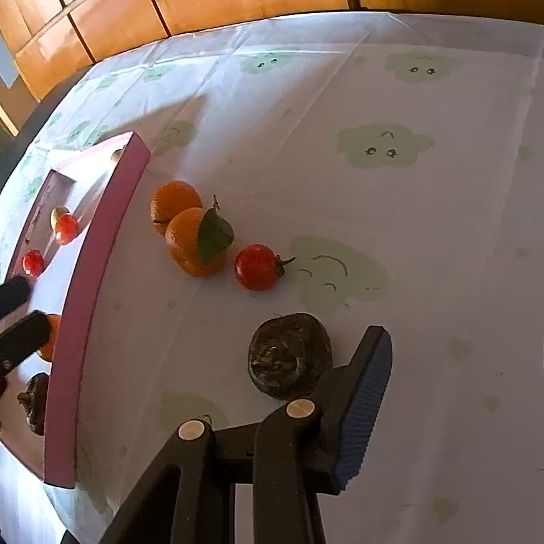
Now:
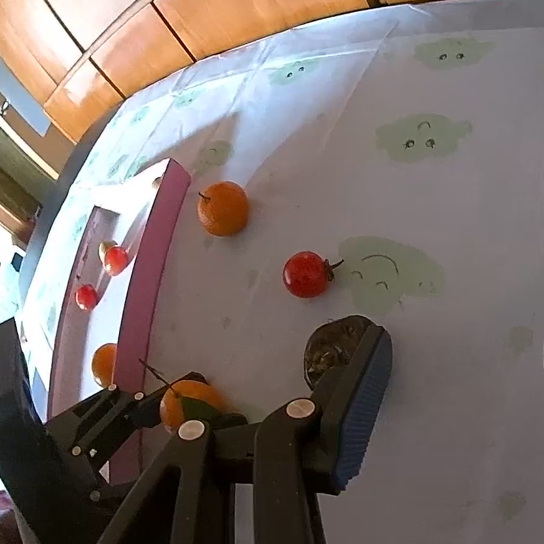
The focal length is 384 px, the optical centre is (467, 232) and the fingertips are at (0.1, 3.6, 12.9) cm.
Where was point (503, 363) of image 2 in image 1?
[441, 371]
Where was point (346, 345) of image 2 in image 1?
[292, 341]
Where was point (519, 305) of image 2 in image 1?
[460, 316]
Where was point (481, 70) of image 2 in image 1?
[449, 86]
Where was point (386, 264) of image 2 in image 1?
[336, 266]
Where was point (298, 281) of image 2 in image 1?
[248, 273]
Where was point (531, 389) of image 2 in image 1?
[469, 397]
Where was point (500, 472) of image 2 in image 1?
[434, 477]
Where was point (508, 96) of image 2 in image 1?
[471, 117]
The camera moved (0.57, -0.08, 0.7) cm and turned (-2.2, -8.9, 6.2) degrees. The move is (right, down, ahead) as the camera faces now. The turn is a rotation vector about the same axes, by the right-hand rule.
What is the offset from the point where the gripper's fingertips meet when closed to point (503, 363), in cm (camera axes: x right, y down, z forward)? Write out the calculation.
Same point in image 1: (441, 371)
Lens distortion: too large to triangulate
Estimated depth ≈ 17.1 cm
Right of the camera ≈ 1.7 cm
Down from the camera ≈ 6.1 cm
From the fingertips = (right, down, depth) - fingertips = (1.7, 6.1, 17.1) - (0.1, 3.6, 12.9) = (1.6, 2.5, 4.2) cm
Between the fingers? no
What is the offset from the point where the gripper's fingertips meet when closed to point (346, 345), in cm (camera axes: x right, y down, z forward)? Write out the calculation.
Same point in image 1: (292, 341)
Lens distortion: too large to triangulate
Estimated depth ≈ 16.4 cm
Right of the camera ≈ -5.5 cm
Down from the camera ≈ 5.2 cm
From the fingertips = (right, down, depth) - fingertips = (-5.5, 5.2, 16.4) - (0.1, 3.6, 12.9) = (-5.6, 1.6, 3.5) cm
Between the fingers? no
